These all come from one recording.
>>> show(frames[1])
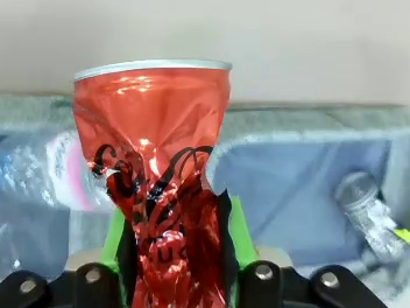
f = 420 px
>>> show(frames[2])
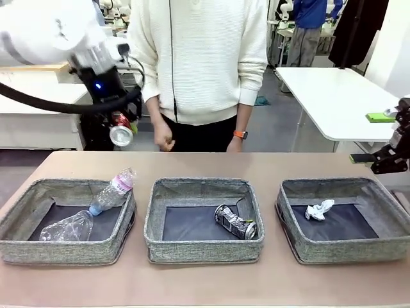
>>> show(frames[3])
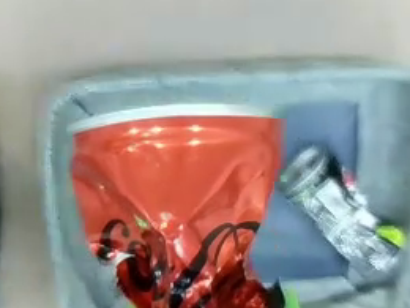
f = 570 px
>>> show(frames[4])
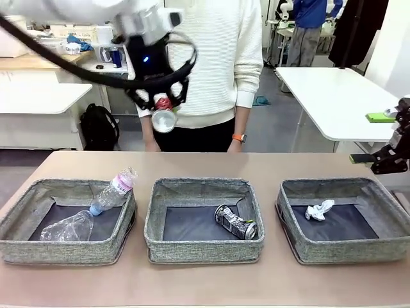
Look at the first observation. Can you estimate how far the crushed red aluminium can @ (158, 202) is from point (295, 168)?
Best guess: 12.6 in.
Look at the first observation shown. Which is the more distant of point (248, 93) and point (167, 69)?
Point (248, 93), by depth.
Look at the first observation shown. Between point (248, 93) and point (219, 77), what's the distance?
Close to 10.4 in.
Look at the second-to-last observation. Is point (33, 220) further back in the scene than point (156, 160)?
yes
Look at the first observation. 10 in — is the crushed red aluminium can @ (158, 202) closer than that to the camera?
yes
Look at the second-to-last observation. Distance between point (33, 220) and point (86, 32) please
Roughly 6.3 in in a straight line.
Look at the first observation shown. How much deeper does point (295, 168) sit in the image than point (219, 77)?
Approximately 11.5 in.
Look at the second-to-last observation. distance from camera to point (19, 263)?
Approximately 18.3 in.
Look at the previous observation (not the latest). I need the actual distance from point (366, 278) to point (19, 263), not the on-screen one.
roughly 12.0 in
